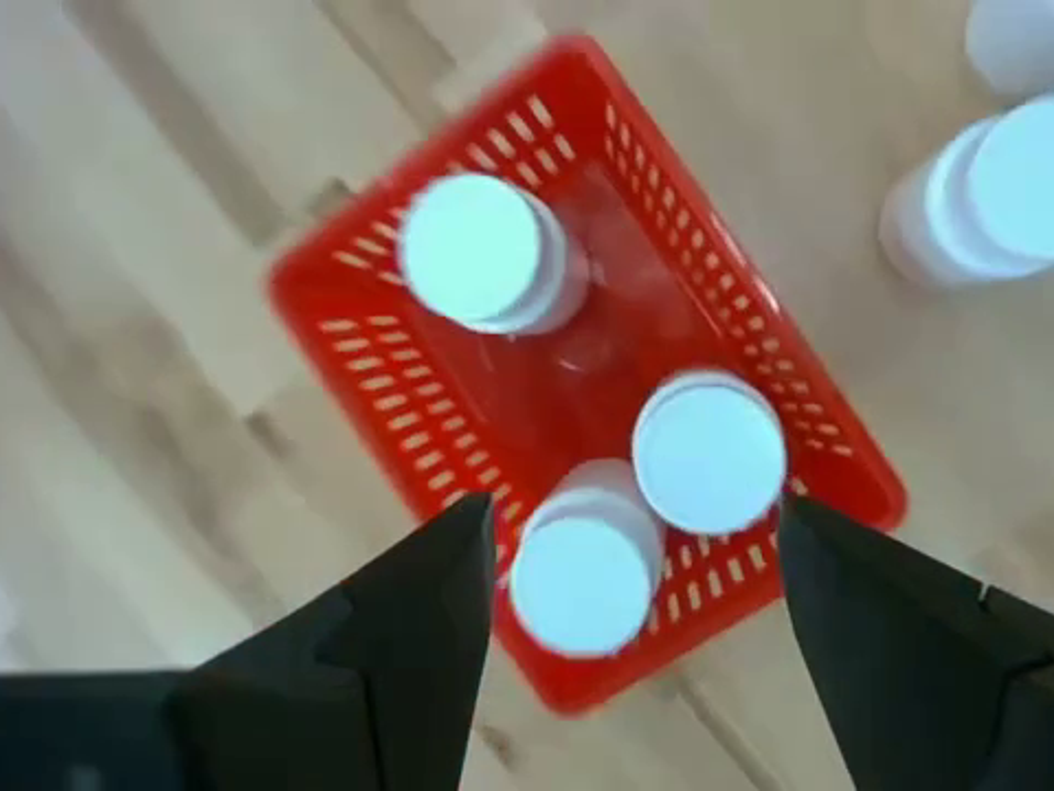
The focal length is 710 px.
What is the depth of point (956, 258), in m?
0.182
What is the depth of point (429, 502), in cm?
20.2
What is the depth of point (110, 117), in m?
0.261
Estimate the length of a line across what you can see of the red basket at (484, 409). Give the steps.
Actual size ≈ 11.0 cm
Edges: (407, 499), (750, 265)
Size in pixels = sqrt((750 - 407)^2 + (499 - 265)^2) = 415 px
